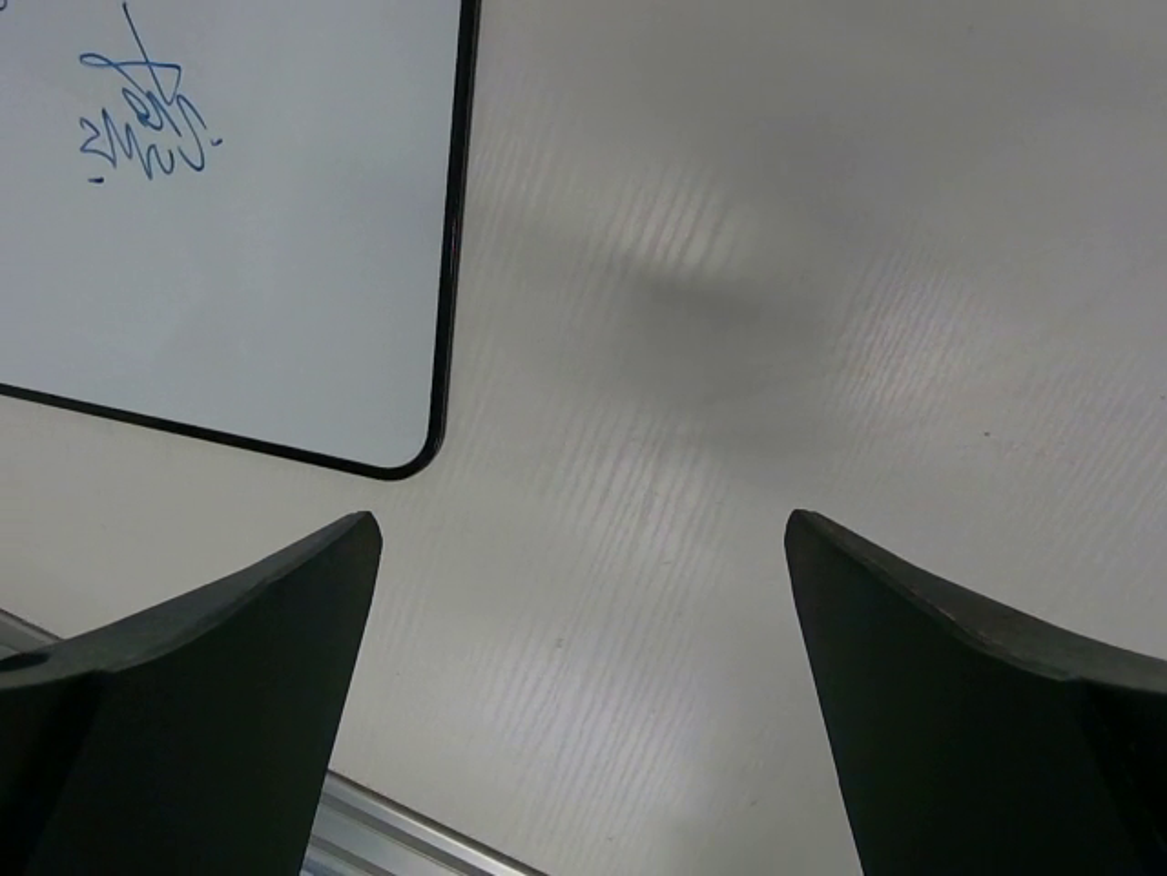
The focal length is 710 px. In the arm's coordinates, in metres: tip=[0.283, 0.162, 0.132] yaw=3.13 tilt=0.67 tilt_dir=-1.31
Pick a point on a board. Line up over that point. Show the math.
Board: pixel (232, 177)
Going straight down, the gripper lands at: (653, 418)
Gap right in the picture ≈ -0.166 m
Gap up in the picture ≈ 0.089 m
Picture right, in the arm's axes = (cos(yaw), sin(yaw)) = (cos(3.13), sin(3.13)) = (-1.000, 0.012)
Picture up, in the arm's axes = (-sin(yaw), cos(yaw)) = (-0.012, -1.000)
Move = gap right * picture right + gap up * picture up = -0.166 * (-1.000, 0.012) + 0.089 * (-0.012, -1.000) = (0.165, -0.091) m
Goal = tip + move = (0.283, 0.162) + (0.165, -0.091) = (0.448, 0.071) m
Length of the move = sqrt(0.165^2 + (-0.091)^2) = 0.188 m
Already lined up (within 0.02 m)? 0.188 >= 0.02, so no
